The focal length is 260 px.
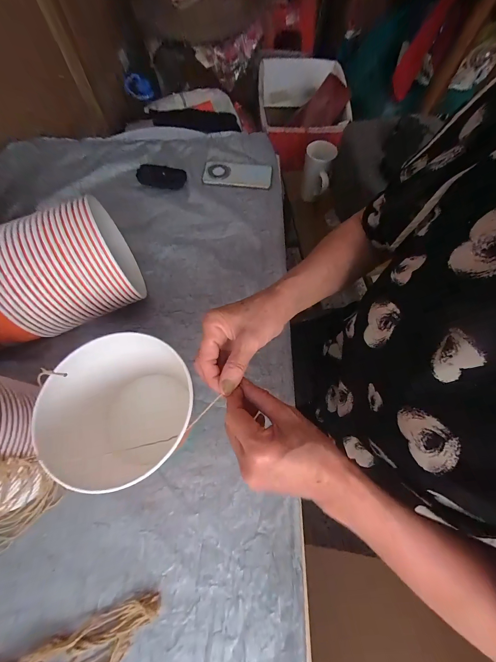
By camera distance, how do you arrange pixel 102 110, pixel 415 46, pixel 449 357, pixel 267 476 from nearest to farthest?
pixel 449 357 → pixel 267 476 → pixel 102 110 → pixel 415 46

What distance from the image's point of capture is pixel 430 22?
3.973 ft

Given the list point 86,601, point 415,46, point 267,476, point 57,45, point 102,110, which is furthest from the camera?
point 415,46

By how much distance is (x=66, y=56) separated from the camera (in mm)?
777

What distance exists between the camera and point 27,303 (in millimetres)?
356

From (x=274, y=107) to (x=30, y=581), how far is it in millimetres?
1804

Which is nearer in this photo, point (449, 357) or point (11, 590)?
point (449, 357)

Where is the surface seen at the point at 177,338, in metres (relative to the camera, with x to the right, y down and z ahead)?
(-0.122, 0.014, 0.452)

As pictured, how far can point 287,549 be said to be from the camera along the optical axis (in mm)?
336

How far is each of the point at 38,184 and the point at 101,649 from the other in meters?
0.838

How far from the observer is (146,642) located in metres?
0.302

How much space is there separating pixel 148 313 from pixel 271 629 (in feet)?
1.518

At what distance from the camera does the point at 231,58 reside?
3.393 ft

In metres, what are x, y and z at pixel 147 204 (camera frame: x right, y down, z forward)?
(-0.221, -0.278, 0.570)

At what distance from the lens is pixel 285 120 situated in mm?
1348

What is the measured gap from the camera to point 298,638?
30.1 cm

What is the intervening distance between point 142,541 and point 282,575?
7.20 inches

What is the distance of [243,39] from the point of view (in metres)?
1.070

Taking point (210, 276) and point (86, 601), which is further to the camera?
point (210, 276)

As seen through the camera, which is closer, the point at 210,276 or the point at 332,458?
the point at 332,458

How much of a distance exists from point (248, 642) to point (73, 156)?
0.951 m

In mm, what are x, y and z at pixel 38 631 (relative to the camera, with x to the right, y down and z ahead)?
(-244, 351, 303)

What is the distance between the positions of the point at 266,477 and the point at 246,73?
1584mm
